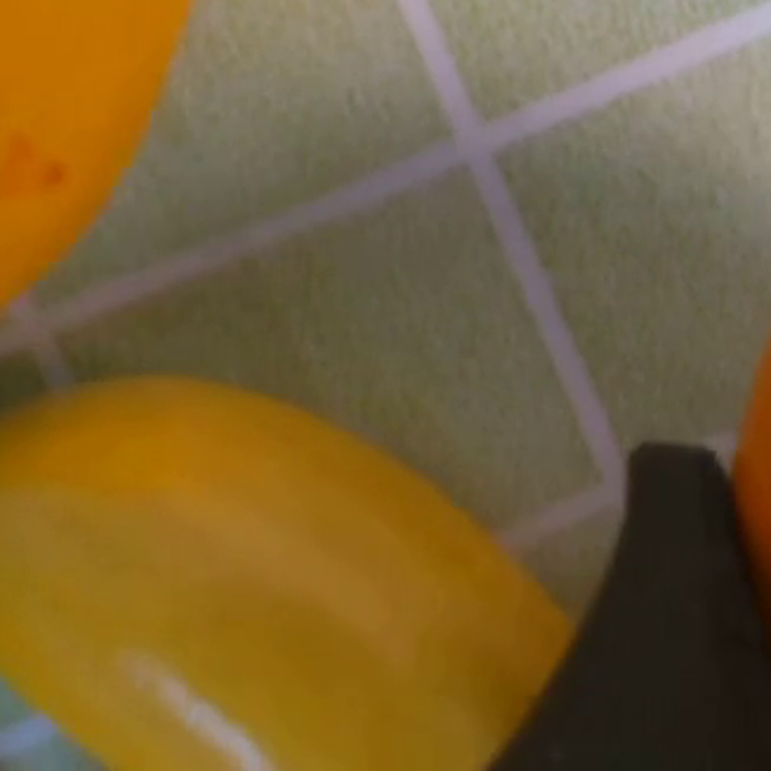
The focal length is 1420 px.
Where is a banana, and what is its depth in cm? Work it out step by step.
Location: (253, 614)
Edges: (70, 733), (282, 404)
Apparent span = √((282 − 70)² + (733 − 404)²) = 391 px
Actual span ≈ 3.3 cm
Depth = focal length × actual span / apparent span = 1420 × 3.3 / 391 = 12.0 cm
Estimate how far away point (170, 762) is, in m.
0.120
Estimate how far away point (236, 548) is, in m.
0.121
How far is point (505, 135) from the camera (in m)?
0.147
